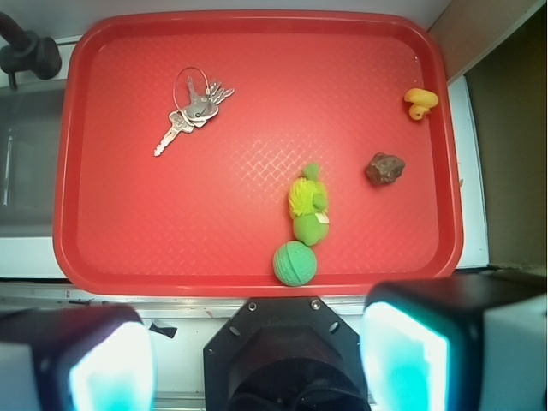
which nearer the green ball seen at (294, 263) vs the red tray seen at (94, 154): the green ball
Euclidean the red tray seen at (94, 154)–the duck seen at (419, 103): 34.7 centimetres
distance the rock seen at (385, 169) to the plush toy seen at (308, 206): 8.4 centimetres
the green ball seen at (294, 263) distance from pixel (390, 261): 11.2 centimetres
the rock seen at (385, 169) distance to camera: 26.5 centimetres
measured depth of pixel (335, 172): 29.5 centimetres
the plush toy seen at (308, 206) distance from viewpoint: 25.5 centimetres
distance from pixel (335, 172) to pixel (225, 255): 14.2 centimetres
